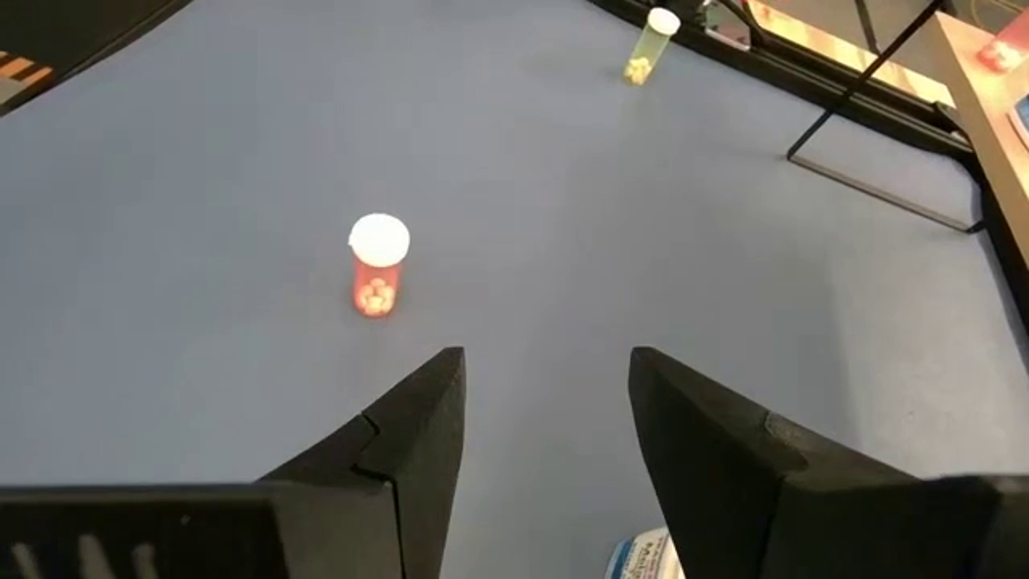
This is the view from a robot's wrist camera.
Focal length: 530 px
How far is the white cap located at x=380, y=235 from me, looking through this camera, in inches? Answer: Roughly 9.7 inches from the viewpoint.
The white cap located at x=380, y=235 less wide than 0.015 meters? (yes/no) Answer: No.
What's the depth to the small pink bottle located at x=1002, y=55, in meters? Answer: Roughly 0.331 meters from the viewpoint.
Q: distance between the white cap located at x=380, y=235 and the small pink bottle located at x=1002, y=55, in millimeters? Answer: Estimated: 402 millimeters.
